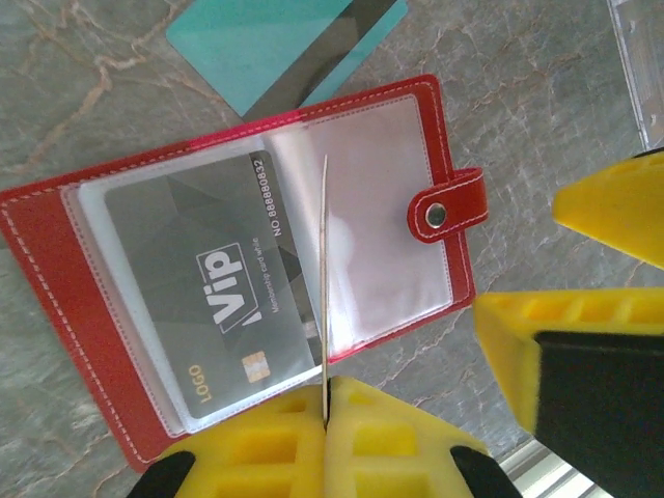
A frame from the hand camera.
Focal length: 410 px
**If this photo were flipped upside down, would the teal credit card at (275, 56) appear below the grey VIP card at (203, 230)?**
Yes.

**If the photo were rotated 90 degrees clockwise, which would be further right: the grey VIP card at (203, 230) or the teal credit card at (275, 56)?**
The teal credit card.

